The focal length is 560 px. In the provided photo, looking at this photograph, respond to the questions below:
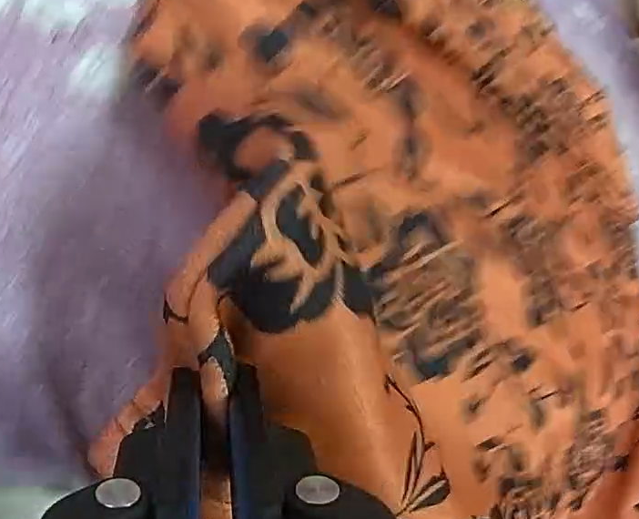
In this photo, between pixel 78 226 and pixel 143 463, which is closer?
pixel 143 463

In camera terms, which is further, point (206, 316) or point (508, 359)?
point (508, 359)

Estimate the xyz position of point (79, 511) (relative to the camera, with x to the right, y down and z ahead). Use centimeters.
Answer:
(-3.3, 3.7, 7.0)

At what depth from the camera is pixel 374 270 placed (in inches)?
8.65

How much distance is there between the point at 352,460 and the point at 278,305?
45 mm

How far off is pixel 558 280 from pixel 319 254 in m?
0.252

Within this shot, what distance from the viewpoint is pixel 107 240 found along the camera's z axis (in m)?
0.155

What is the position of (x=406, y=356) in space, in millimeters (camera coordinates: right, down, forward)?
(36, 39, 223)

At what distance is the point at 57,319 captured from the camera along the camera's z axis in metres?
0.146

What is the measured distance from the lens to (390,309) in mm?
222

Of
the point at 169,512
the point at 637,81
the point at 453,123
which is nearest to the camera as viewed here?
the point at 169,512

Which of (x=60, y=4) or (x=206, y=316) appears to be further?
(x=60, y=4)

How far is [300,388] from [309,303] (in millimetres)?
20

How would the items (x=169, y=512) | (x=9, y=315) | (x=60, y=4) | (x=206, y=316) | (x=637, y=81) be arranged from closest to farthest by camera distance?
(x=169, y=512) → (x=206, y=316) → (x=9, y=315) → (x=60, y=4) → (x=637, y=81)

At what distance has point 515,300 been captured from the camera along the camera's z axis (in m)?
0.289

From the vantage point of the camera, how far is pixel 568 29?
59.7 centimetres

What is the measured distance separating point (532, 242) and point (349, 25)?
0.164 m

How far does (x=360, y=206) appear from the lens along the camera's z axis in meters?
0.223

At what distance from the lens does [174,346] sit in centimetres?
11.8

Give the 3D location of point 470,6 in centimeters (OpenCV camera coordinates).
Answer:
(12.3, -18.9, 39.4)

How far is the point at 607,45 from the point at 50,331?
2.745 ft

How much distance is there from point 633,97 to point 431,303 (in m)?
0.684

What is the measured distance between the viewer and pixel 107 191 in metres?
0.158
